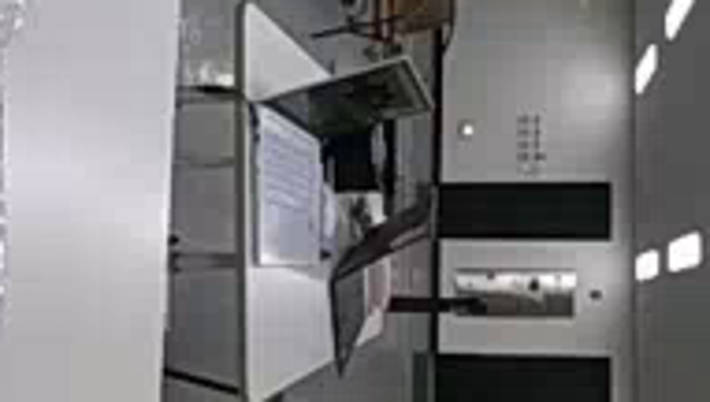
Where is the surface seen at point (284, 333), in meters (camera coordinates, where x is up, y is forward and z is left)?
(-0.220, 1.331, 0.114)

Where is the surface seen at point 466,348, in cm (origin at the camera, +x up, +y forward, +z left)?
(-134.9, 728.2, -102.9)

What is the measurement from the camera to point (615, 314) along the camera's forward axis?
23.451ft

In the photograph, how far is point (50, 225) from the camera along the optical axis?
48.7 centimetres

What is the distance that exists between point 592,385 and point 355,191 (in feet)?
20.169

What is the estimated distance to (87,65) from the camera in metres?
0.534

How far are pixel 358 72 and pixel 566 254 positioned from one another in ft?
20.607

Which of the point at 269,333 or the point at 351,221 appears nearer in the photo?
the point at 269,333

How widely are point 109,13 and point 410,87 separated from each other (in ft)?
2.712

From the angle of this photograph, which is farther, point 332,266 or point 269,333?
point 332,266

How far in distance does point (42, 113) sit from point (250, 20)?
0.761m

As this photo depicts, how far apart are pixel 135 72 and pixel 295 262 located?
31.59 inches

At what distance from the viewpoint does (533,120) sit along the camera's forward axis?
23.532 ft

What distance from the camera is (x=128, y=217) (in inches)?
23.07

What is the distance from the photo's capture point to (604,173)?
712.1 cm

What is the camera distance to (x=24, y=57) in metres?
0.467

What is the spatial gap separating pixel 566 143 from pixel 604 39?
3.170 ft

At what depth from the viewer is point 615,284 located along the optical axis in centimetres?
713.6

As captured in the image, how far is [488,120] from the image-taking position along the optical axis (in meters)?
7.212

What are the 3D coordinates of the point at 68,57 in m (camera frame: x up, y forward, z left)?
(0.088, 0.513, 0.176)
